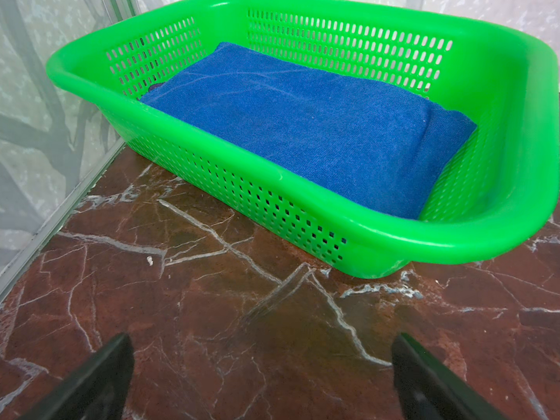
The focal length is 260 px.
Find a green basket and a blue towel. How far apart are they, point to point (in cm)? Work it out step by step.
Green basket: at (480, 68), depth ≈ 23.4 cm
Blue towel: at (350, 131), depth ≈ 20.7 cm
Difference across the image ≈ 13.9 cm
Depth difference = 23.4 − 20.7 = 2.7 cm
Total distance = √(difference across the image² + depth difference²) = √(13.9² + 2.7²) = 14.2 cm
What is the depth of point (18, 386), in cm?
16.0
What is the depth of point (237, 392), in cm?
15.2
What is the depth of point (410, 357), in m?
0.082
